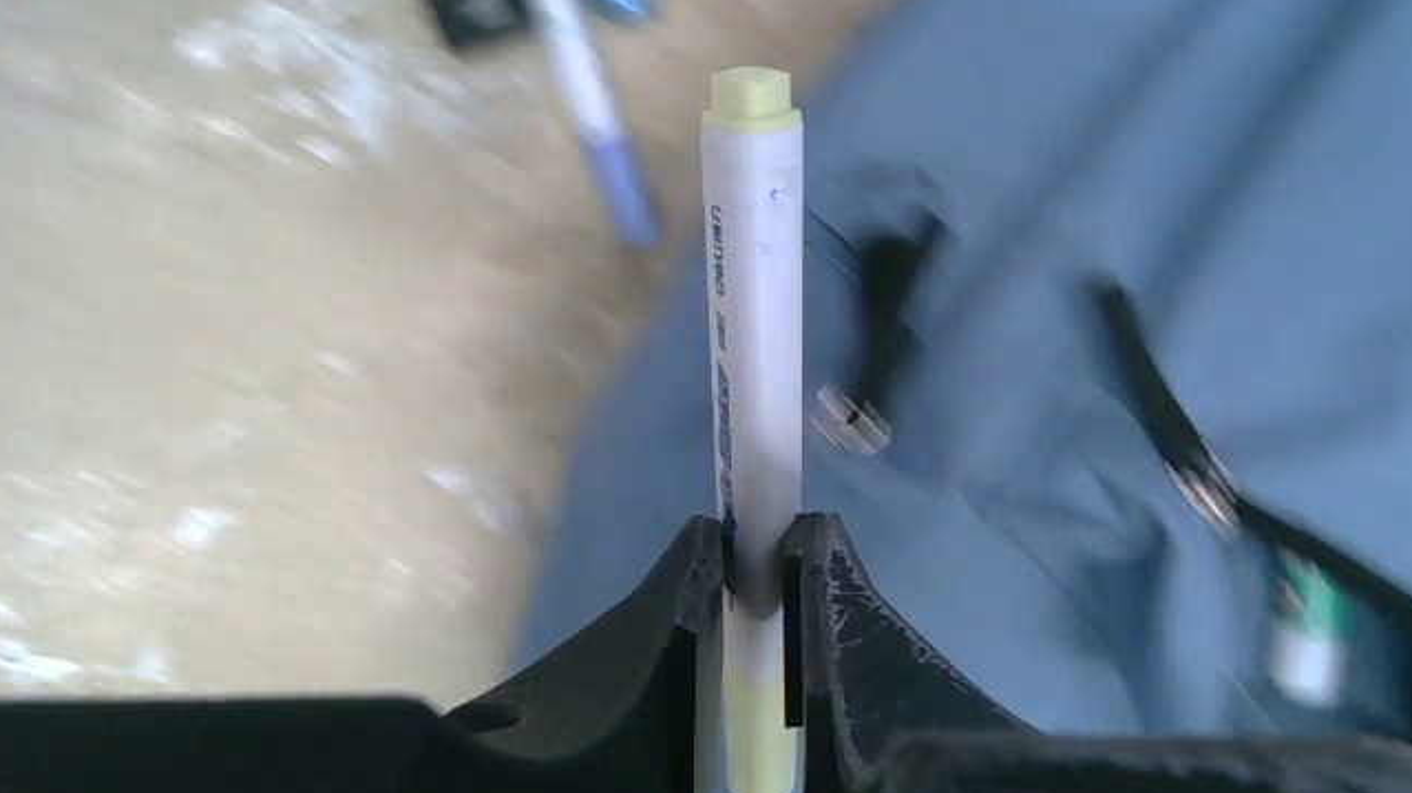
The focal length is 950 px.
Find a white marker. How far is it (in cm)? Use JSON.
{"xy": [752, 122], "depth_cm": 11.6}
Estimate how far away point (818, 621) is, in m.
0.098
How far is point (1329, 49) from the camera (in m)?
0.223
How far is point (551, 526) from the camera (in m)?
0.272
